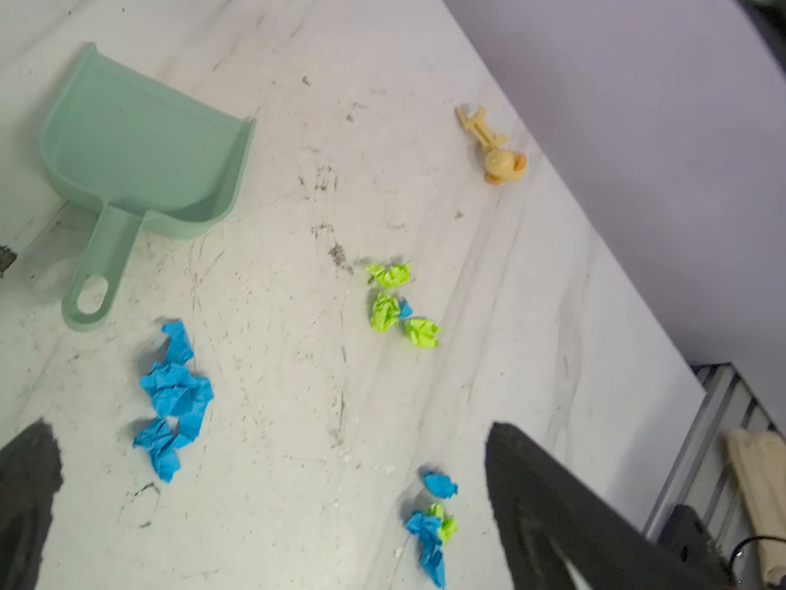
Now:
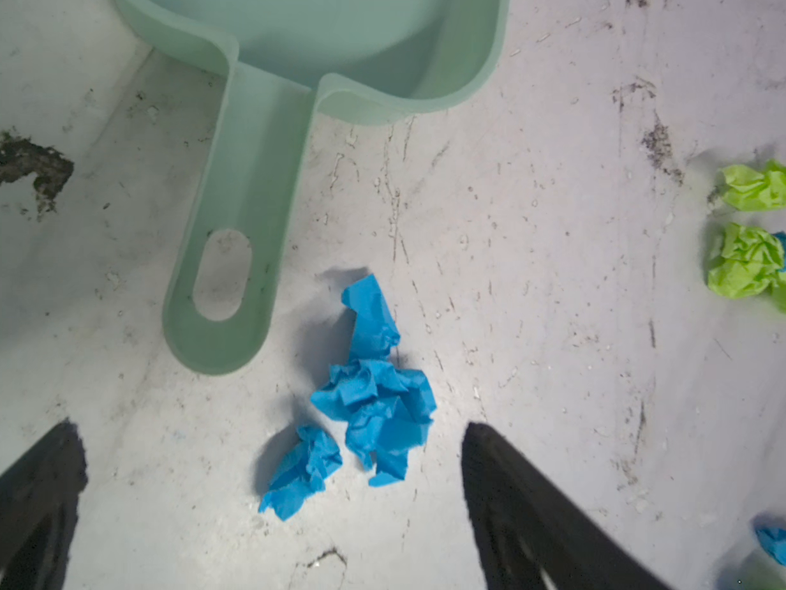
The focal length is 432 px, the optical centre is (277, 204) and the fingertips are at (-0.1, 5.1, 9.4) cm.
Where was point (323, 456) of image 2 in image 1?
[147, 425]
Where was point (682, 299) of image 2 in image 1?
[359, 334]
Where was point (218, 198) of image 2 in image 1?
[92, 262]
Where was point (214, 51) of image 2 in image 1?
[97, 200]
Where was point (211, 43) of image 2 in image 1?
[96, 195]
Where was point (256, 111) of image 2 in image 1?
[115, 227]
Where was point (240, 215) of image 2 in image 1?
[103, 270]
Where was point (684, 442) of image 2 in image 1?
[369, 418]
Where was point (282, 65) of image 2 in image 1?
[134, 210]
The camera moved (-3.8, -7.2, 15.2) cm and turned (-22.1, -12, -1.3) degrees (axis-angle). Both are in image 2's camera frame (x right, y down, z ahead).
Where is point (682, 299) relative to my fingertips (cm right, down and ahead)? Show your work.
Match in image 1: (359, 334)
Lens distortion: small
Corrected for the turn = (359, 334) rotated by (22.1, 12, 1.3) degrees = (452, 169)
Shift in x = 452 - 682 = -230 px
Pixels from centre = 452 - 277 = 175 px
Depth = (focal length * move right - pixels from centre * move ahead) / shift = (432 * (-3.8) - 175 * 15.2) / (-230) = (-1641.6 - 2660) / (-230) = -4301.6 / (-230) = 18.7 cm
Right of the camera: about 17.6 cm
Down from the camera: about 3.8 cm
Offset = (right, down, depth) - fingertips = (17.6, 3.8, 18.7) - (-0.1, 5.1, 9.4) = (17.7, -1.3, 9.3) cm
Would the fingertips close on that exact spot? no
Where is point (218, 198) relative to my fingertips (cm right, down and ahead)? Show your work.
Match in image 1: (92, 262)
Lens distortion: small, but non-square pixels can throw off triangulation
Estimated depth: about 11.8 cm
Right of the camera = (x - centre x) * depth / focal length = (218 - 277) * 11.8 / 432 = -1.6 cm
Down from the camera = (y - centre y) * depth / focal length = (198 - 204) * 11.8 / 432 = -0.2 cm
Offset = (right, down, depth) - fingertips = (-1.6, -0.2, 11.8) - (-0.1, 5.1, 9.4) = (-1.5, -5.3, 2.4) cm
Would the fingertips close on that exact spot? no
